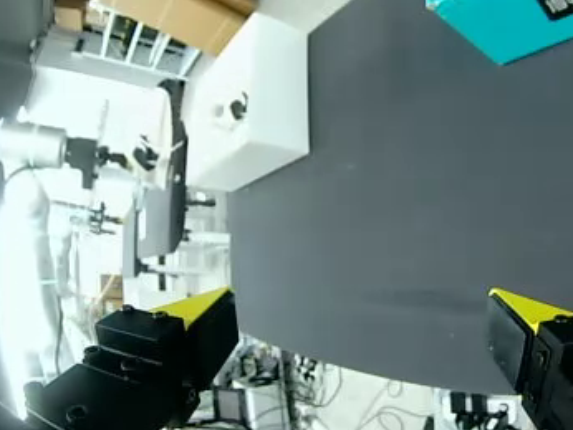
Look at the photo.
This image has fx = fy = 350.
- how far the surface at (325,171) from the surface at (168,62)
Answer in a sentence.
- The real-world distance between the surface at (325,171) and the surface at (168,62) is approximately 211.6 inches.
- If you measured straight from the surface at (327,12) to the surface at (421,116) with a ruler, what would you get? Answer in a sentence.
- The vector from the surface at (327,12) to the surface at (421,116) has a length of 80.7 inches.
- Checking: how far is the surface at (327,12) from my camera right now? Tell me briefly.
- The depth of the surface at (327,12) is 82.4 inches.
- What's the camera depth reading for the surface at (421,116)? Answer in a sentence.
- The camera is separated from the surface at (421,116) by 18.0 inches.
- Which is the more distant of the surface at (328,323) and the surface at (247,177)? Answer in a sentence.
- Comparing the surface at (247,177) and the surface at (328,323), the more distant object is the surface at (247,177).
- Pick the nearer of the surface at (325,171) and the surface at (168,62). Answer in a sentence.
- Comparing the surface at (325,171) with the surface at (168,62), the nearer to the camera is the surface at (325,171).
